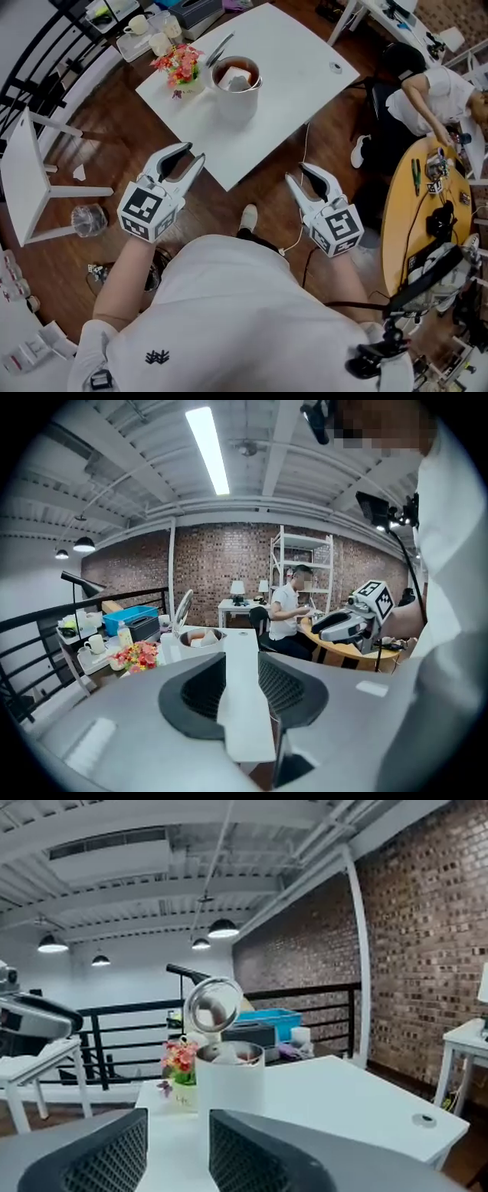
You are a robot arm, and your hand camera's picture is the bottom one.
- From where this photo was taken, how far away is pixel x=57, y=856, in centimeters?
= 160
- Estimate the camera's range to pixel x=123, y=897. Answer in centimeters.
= 322
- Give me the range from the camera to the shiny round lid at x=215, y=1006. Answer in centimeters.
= 45
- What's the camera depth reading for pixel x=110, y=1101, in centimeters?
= 178
